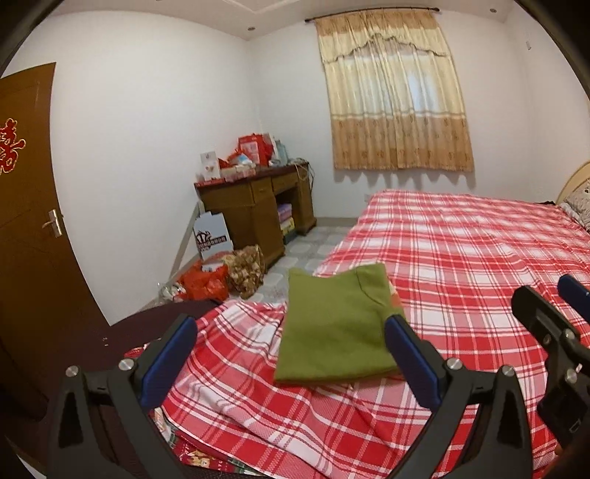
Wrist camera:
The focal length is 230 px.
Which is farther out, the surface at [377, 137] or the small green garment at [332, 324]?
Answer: surface at [377, 137]
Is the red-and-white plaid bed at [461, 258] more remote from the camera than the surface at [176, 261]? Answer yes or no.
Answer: no
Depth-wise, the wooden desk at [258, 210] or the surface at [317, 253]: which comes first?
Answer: wooden desk at [258, 210]
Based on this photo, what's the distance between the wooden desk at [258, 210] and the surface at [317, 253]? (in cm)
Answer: 64
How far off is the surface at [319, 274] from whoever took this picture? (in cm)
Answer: 54
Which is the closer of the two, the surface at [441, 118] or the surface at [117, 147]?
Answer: surface at [117, 147]
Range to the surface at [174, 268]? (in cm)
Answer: 155
